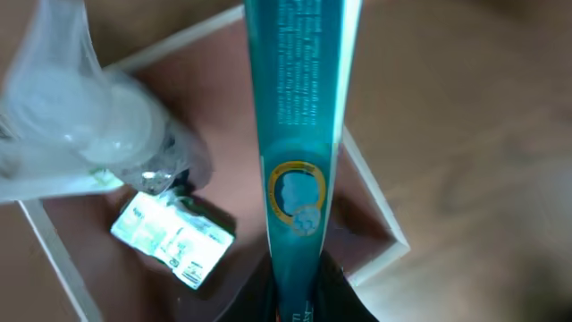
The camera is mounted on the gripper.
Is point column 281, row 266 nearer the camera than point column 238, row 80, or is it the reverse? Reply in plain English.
Of point column 281, row 266 and point column 238, row 80, nearest the camera position is point column 281, row 266.
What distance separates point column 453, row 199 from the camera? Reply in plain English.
Point column 453, row 199 has a depth from the camera of 28.9 cm.
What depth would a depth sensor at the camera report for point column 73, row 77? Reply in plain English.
From where the picture was taken, point column 73, row 77 is about 10.9 cm away.
